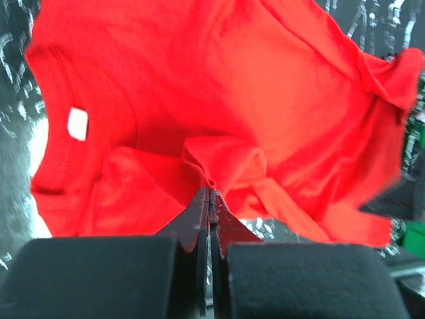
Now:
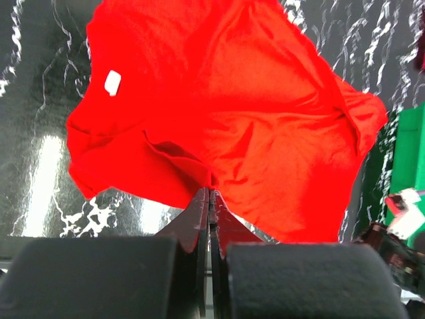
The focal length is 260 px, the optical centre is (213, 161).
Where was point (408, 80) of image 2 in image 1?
out of view
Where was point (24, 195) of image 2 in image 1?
out of view
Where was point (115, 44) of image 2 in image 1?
[71, 71]
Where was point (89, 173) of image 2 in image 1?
hidden
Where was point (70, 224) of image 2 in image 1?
hidden
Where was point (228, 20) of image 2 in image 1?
[216, 5]
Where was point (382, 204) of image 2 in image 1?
hidden
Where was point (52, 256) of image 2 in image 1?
on the gripper
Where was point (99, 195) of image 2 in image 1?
hidden
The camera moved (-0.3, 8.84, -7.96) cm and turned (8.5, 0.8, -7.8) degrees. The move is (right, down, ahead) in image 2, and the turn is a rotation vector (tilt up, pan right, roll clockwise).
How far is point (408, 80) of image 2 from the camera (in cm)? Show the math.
In image 1: out of view, so can't triangulate
Depth by eye ~ 60.5 cm
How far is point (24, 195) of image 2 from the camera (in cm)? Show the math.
In image 1: out of view, so can't triangulate
Depth by eye ~ 32.3 cm
